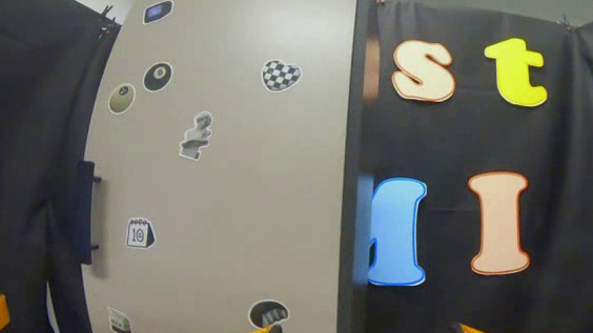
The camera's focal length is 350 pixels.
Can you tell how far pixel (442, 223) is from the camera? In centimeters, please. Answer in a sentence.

The range from the camera to pixel (442, 223) is 77.9 centimeters.

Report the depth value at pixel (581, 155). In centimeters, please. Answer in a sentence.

Relative to the camera, pixel (581, 155) sits at a depth of 69.1 centimeters.

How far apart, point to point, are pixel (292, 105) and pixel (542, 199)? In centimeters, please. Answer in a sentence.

As the crow flies, pixel (292, 105) to pixel (542, 199) is 77.0 centimeters.

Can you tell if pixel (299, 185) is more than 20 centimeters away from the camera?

yes

